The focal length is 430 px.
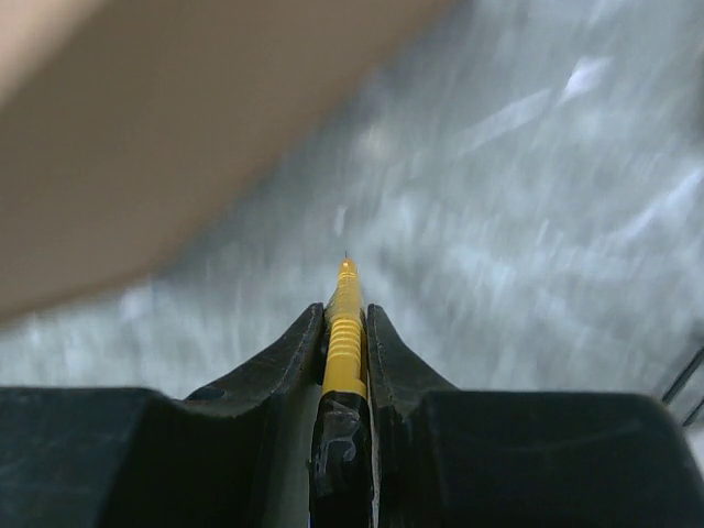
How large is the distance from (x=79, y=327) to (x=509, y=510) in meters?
0.30

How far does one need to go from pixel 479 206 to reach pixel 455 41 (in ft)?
0.31

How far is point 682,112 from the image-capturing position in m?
0.24

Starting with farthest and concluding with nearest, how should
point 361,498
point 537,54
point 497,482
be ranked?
1. point 537,54
2. point 361,498
3. point 497,482

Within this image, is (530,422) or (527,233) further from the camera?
(527,233)

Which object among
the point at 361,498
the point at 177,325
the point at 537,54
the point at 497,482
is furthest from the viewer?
the point at 177,325

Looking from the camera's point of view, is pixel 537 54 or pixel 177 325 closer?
pixel 537 54

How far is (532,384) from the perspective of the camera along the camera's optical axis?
0.878ft

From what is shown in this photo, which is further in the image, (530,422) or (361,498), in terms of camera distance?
(361,498)

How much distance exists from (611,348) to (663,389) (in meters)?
0.04

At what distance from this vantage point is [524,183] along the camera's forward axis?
0.824 ft

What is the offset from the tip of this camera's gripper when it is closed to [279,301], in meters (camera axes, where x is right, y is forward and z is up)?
(-0.044, 0.115, -0.006)

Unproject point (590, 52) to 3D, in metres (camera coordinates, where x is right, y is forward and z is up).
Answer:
(0.129, 0.241, 0.118)

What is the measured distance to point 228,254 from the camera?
0.26 metres

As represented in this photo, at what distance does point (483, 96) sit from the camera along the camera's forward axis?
0.24m

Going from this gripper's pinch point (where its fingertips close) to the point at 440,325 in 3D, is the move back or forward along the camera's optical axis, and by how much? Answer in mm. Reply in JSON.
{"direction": "forward", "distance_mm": 115}

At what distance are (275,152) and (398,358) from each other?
0.588 feet

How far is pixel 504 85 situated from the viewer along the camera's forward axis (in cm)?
24.4

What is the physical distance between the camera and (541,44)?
24.1 cm

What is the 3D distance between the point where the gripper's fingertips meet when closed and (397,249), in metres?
0.12

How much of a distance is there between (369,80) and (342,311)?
0.529 ft

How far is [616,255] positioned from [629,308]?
0.03 m

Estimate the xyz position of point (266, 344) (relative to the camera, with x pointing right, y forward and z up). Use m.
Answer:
(-0.058, 0.268, -0.052)

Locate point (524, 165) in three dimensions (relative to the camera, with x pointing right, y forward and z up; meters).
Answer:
(0.095, 0.250, 0.056)

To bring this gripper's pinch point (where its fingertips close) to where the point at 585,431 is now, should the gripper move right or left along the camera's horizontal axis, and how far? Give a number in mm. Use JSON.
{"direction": "right", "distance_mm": 22}

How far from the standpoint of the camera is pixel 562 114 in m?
0.25

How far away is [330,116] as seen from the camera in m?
0.25
